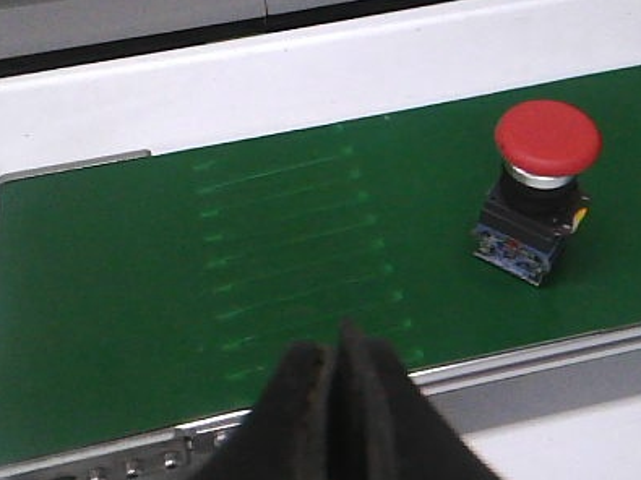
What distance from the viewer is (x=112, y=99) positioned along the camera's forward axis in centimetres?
53.0

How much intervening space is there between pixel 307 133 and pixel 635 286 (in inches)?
6.78

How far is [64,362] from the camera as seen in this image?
33.4 cm

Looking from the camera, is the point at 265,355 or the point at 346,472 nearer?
the point at 346,472

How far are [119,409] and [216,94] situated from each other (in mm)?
264

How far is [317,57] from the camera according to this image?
1.793ft

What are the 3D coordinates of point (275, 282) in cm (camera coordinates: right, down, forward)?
(-2.0, 1.9, 35.3)

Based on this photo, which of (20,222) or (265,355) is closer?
(265,355)

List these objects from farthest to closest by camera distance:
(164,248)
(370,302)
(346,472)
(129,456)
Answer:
(164,248) → (370,302) → (129,456) → (346,472)

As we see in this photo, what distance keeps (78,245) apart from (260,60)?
0.748ft

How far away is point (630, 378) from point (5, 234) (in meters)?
0.30

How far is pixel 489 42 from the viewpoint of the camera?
0.55 metres

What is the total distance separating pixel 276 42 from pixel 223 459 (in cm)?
50.3

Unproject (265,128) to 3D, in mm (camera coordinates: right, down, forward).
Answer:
(-35, -71, 507)

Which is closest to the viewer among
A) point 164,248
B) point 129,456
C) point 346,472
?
point 346,472

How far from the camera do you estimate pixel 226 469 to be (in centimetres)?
8.1

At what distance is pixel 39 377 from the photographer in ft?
1.09

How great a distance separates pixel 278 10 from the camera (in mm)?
561

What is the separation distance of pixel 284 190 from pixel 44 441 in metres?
0.15

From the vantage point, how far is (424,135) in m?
0.40

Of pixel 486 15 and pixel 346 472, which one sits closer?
pixel 346 472

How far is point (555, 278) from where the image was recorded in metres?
0.34

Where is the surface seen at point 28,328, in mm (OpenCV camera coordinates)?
(-125, 38, 345)
